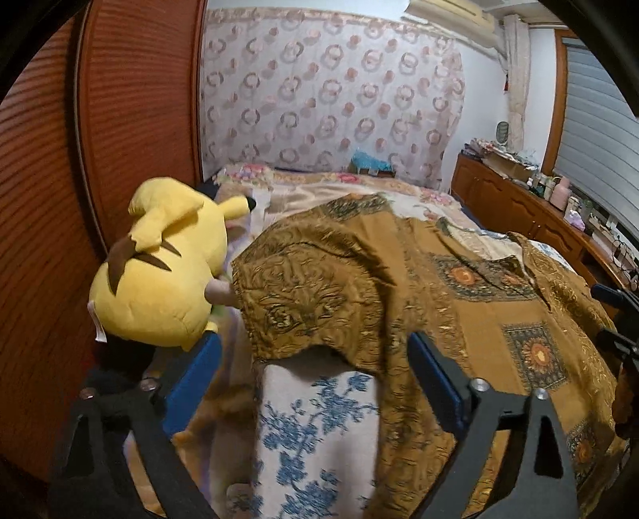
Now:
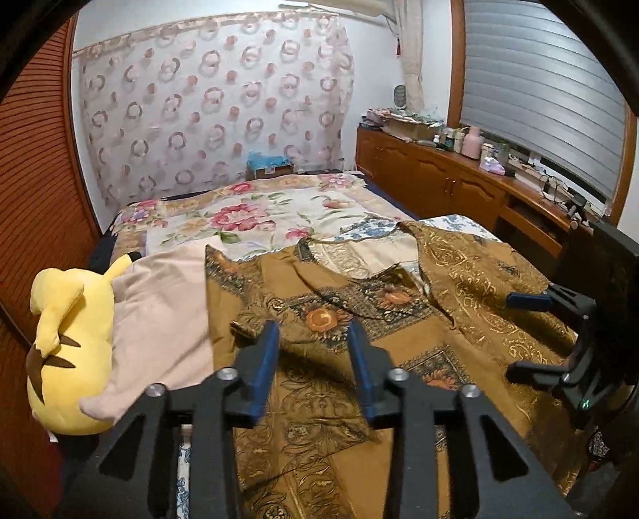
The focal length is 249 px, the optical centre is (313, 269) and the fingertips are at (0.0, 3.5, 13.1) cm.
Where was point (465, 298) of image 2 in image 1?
[555, 299]
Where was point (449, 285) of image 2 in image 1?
[546, 285]
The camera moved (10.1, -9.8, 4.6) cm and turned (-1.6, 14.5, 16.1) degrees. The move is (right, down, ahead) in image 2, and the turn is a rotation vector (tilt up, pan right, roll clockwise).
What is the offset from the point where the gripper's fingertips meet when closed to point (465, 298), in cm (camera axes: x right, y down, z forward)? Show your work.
In image 1: (555, 299)
Lens distortion: too large to triangulate
Depth ≈ 28.9 cm
Right of the camera ≈ 20.5 cm
Down from the camera ≈ 3.8 cm
Offset = (right, down, depth) − fingertips = (20.5, 3.8, 28.9) − (0.0, 3.5, 13.1) = (20.5, 0.3, 15.8) cm
If I closed now, would that point be between the fingertips? no
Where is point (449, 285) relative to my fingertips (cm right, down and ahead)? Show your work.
In image 1: (546, 285)
Lens distortion: too large to triangulate
Depth ≈ 29.9 cm
Right of the camera ≈ 18.3 cm
Down from the camera ≈ 2.1 cm
Offset = (right, down, depth) − fingertips = (18.3, 2.1, 29.9) − (0.0, 3.5, 13.1) = (18.3, -1.4, 16.8) cm
If I closed now, would that point be between the fingertips? no
